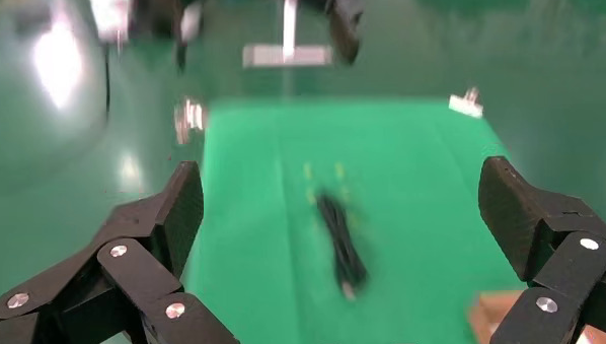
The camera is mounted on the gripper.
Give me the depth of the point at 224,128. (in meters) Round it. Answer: Roughly 0.84 m
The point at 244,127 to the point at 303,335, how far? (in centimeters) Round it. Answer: Roughly 41 cm
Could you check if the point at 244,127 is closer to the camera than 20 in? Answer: No
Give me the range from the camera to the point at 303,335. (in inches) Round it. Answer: Roughly 22 in
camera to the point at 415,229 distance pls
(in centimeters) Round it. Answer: Roughly 69 cm
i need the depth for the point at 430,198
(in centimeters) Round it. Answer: Roughly 74 cm
